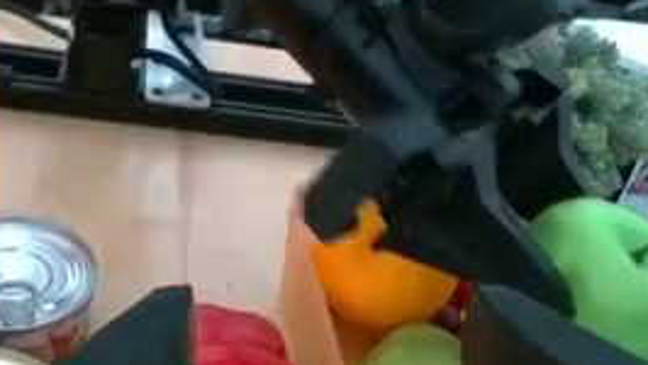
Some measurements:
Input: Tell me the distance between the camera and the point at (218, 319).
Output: 34.0 cm
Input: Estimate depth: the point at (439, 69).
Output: 34.0 cm
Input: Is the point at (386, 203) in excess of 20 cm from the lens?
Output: yes
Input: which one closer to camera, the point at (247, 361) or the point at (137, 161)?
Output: the point at (247, 361)
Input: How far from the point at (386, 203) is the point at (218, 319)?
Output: 9.1 cm
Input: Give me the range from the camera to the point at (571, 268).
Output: 31.7 cm
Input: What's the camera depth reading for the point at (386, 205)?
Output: 31.3 cm
